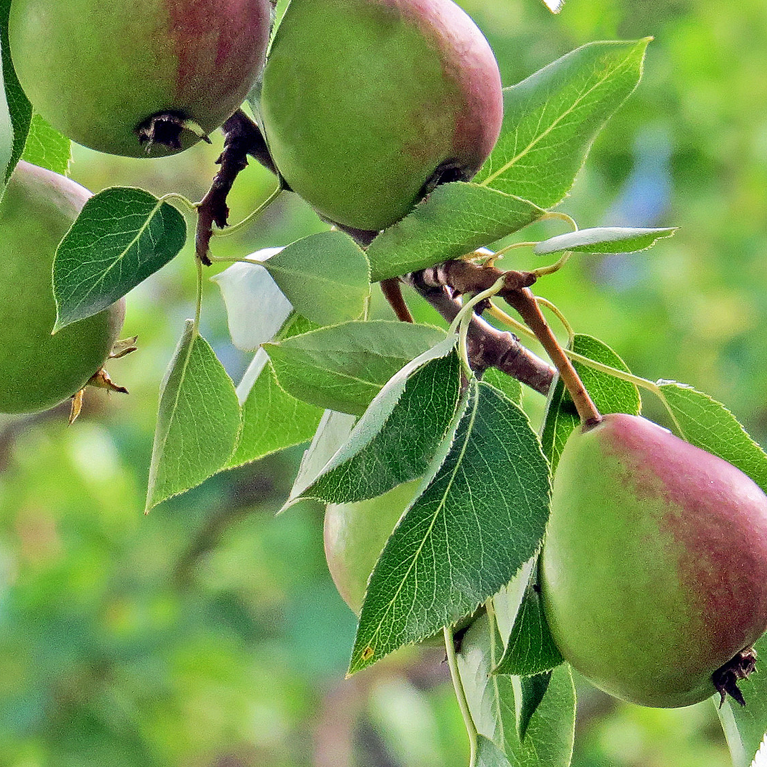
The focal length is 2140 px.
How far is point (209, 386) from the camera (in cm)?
56.1
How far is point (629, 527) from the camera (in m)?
0.517
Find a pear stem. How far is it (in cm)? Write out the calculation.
Location: (554, 353)
Endpoints: (516, 289), (596, 422)
Span in pixels = sqrt((596 - 516)^2 + (422 - 289)^2) = 155 px
Real span: about 4.0 cm
Depth = focal length * real span / span in pixels = 2140 * 4.0 / 155 = 55.2 cm
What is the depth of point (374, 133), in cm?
52.1
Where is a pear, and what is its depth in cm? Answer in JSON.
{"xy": [138, 9], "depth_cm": 49.4}
